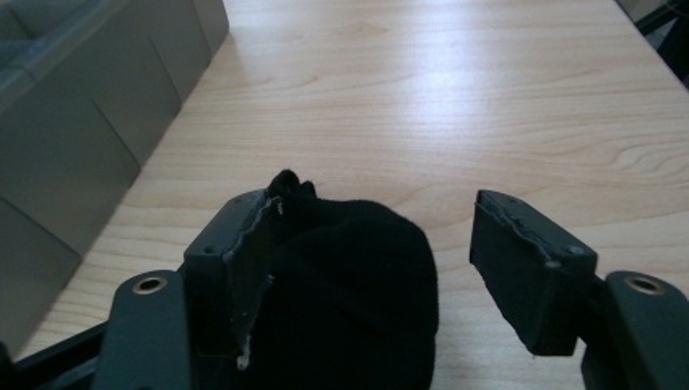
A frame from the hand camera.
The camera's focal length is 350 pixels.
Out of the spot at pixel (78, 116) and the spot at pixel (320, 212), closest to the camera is the spot at pixel (320, 212).
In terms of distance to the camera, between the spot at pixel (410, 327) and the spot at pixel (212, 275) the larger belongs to the spot at pixel (410, 327).
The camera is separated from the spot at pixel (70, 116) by one hundred fifty-three millimetres.
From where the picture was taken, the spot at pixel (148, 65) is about two hundred one millimetres away.
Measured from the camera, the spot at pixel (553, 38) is two hundred forty-three millimetres away.
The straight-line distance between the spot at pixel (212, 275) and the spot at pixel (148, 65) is one hundred eighty-three millimetres.
